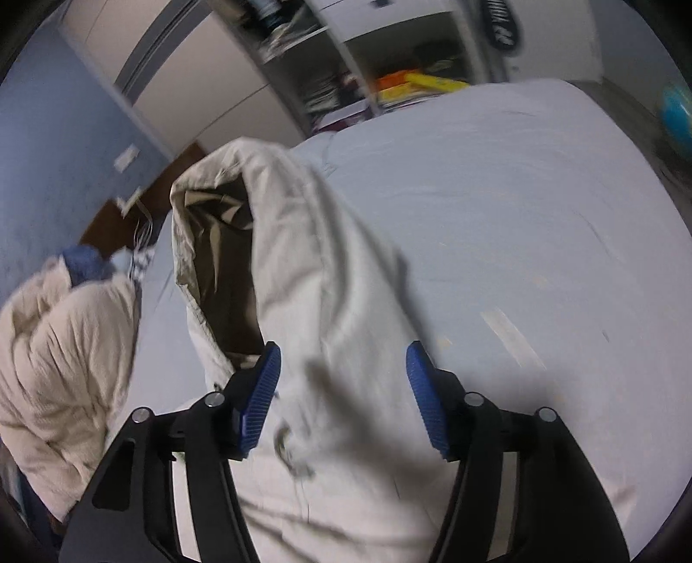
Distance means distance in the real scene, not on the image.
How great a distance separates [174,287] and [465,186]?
2.375ft

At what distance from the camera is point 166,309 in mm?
588

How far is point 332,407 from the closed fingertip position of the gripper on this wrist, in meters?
0.04

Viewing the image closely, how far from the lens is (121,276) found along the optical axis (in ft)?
2.58

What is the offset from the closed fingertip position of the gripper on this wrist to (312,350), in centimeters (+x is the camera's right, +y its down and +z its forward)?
(-1.9, 0.1, 0.9)

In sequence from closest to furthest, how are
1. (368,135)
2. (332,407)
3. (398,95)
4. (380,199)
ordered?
(332,407) < (380,199) < (368,135) < (398,95)

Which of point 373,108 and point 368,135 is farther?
point 373,108

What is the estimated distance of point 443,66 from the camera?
0.96 meters

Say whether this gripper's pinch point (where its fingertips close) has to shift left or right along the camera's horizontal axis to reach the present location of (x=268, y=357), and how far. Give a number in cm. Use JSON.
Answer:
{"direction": "left", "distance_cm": 3.0}

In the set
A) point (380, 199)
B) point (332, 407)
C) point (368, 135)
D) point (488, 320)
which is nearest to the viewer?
point (332, 407)

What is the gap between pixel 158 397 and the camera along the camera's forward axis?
0.41m

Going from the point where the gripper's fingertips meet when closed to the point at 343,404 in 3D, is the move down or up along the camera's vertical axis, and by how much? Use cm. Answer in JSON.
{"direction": "down", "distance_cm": 3.3}

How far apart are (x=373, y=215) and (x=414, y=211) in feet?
0.21

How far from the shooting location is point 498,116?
353 millimetres

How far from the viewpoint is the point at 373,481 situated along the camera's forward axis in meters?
0.14

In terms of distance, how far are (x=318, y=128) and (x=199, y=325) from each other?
1.33 meters

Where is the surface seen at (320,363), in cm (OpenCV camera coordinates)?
(-1.4, 4.5, 13.8)

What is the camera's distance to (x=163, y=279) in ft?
2.35

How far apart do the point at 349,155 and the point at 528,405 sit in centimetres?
52.4

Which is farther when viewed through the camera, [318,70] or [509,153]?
[318,70]

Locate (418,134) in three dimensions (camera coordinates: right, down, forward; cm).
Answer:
(13.5, -27.1, 43.1)

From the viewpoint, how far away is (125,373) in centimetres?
51.6

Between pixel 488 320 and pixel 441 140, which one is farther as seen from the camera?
pixel 441 140

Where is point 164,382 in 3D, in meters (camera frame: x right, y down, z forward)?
(-0.373, 0.211, 0.425)

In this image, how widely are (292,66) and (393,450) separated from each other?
1540 millimetres

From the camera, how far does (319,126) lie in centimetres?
124.9

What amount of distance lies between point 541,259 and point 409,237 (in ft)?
0.53
